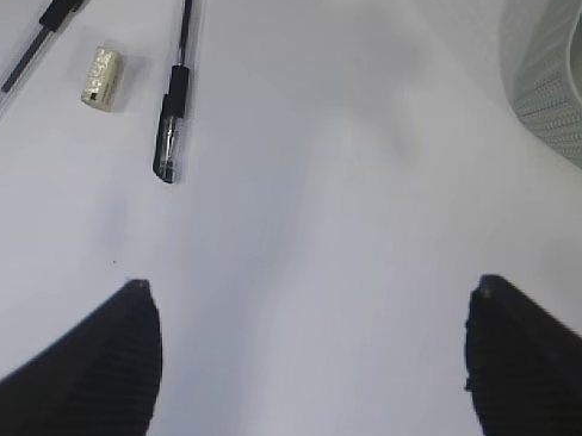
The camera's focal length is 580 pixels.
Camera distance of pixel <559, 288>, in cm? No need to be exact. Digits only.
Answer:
35
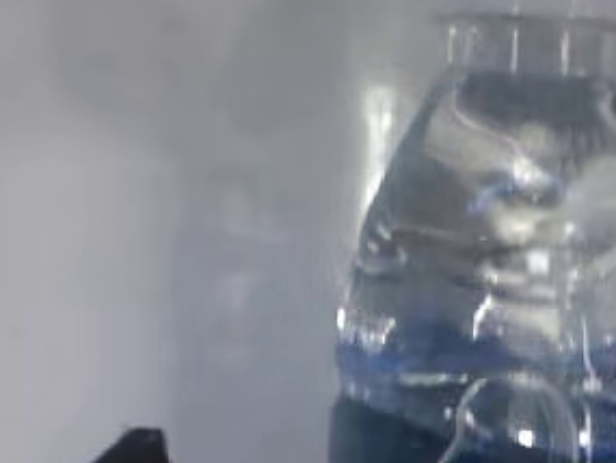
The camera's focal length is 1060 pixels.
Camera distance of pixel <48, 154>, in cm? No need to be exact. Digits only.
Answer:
22
